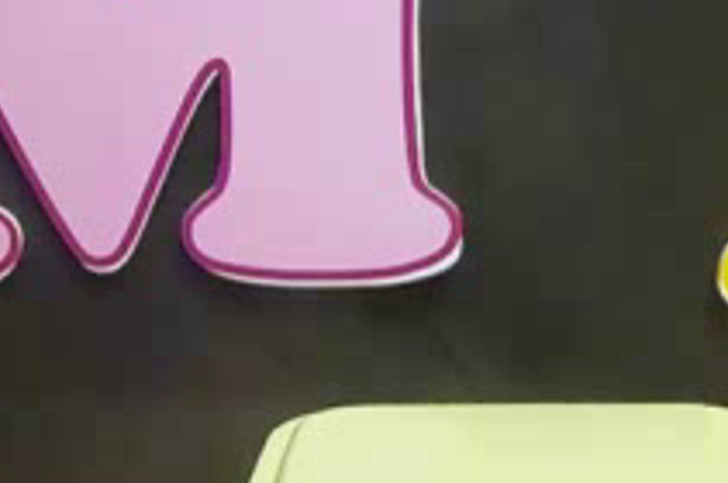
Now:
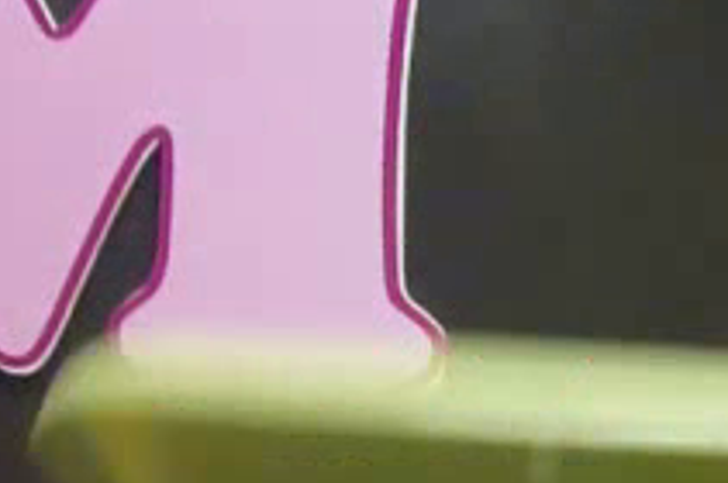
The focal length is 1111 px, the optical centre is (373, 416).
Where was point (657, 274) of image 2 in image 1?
[626, 159]
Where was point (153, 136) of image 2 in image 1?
[214, 67]
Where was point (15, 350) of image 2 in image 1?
[100, 252]
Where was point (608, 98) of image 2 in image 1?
[578, 21]
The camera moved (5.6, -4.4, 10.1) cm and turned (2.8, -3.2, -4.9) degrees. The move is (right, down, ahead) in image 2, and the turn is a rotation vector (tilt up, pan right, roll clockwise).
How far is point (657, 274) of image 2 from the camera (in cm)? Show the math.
In image 1: (626, 159)
Lens distortion: too large to triangulate
Estimated depth: about 44.9 cm
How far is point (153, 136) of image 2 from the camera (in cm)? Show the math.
In image 1: (214, 67)
Lens distortion: too large to triangulate
Estimated depth: about 43.2 cm
